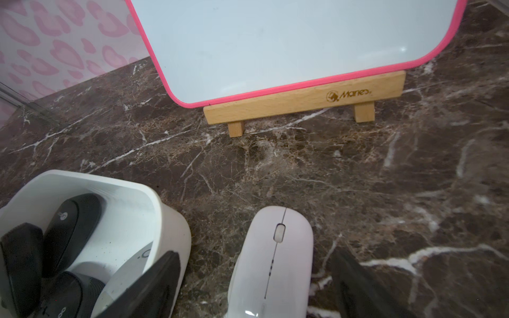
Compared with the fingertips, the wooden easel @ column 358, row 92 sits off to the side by four inches right.
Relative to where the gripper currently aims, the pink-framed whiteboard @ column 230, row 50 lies one inch left and four inches up.
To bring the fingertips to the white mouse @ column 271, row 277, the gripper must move one inch right, two inches down and one inch forward.
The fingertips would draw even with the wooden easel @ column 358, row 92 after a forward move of four inches.
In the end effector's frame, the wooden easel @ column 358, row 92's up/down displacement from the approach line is three inches up.
